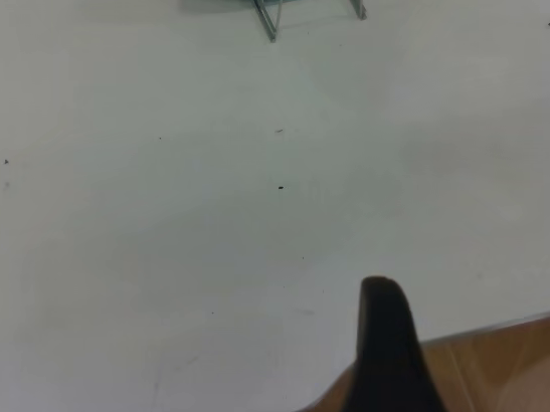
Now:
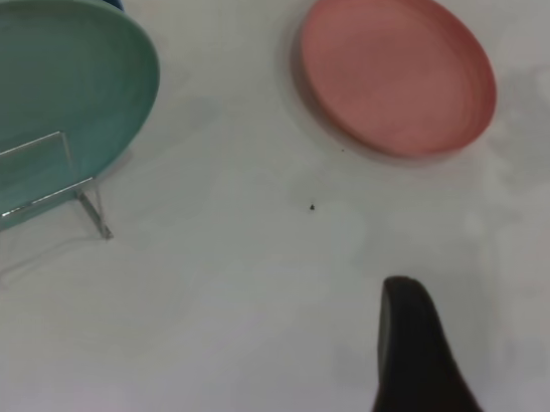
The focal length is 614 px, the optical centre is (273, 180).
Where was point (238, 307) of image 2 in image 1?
[463, 86]
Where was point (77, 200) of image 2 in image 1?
out of view
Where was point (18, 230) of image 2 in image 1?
[297, 3]
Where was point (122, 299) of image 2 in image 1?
[366, 62]
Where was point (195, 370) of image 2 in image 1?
[417, 120]
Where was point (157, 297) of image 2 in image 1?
[394, 66]
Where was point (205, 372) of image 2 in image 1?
[425, 124]
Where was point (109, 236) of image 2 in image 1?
[363, 17]
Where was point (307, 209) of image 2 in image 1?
[545, 25]
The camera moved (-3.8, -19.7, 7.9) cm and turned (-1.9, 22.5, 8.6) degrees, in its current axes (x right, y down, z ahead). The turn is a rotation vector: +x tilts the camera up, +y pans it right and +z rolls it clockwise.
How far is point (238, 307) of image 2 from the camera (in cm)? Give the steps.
Match in image 1: (463, 86)
Lens distortion: small
Without the rotation = (463, 86) rotated by (1.9, -22.5, -8.6) degrees = (200, 60)
Disparity in y = 60 - 307 = -247 px
Pixels from centre = 60 - 180 = -120 px
Depth = (focal length * move down - pixels from centre * move ahead) / disparity = (614 * (-19.7) - (-120) * 7.9) / (-247) = (-12095.8 - (-948)) / (-247) = -11147.8 / (-247) = 45.1 cm
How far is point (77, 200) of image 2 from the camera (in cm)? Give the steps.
Match in image 1: out of view, so can't triangulate
Depth ≈ 45.3 cm
